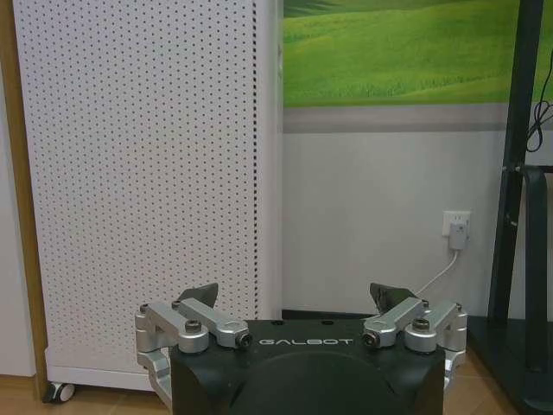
Measure the surface at [270, 157] to the surface at [397, 201], straight line.
1) 6.8 in
2) 3.6 in
3) 23.2 in
4) 12.5 in
3
Please determine how far apart the surface at [22, 306] and the surface at [471, 54] are.
1) 55.6 in
2) 28.4 in
3) 108.9 in
1
Looking at this photo, would you say the surface at [270, 157] is nearer to the camera than the surface at [471, 54]?
1) No
2) Yes
2
need distance the surface at [82, 145] to the surface at [86, 220]
1) 6.5 in
2) 13.9 in
1
